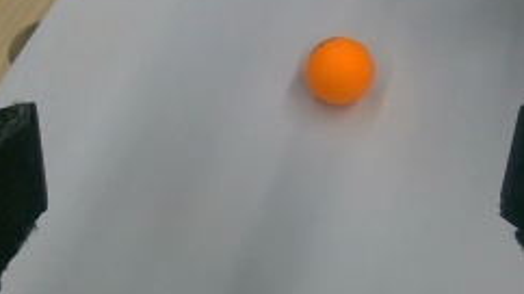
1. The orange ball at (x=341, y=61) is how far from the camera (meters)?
Around 0.266 m.
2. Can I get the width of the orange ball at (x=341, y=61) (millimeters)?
I'd estimate 38 mm.
